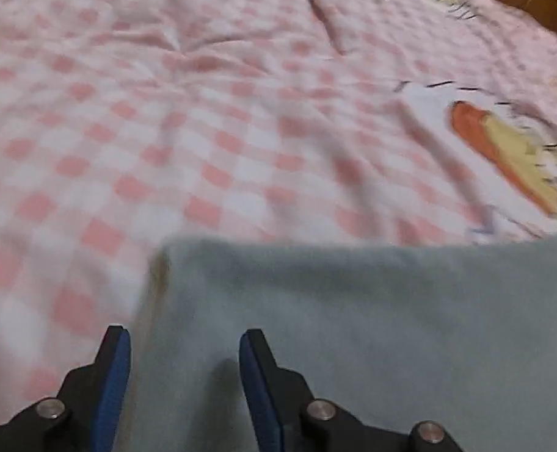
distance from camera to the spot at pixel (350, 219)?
19.3 cm
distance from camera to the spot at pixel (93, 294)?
13.0 cm
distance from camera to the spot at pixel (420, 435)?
7.3 cm
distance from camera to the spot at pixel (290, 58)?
33.2 cm
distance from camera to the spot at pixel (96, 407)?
7.1 cm
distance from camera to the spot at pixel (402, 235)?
18.6 cm
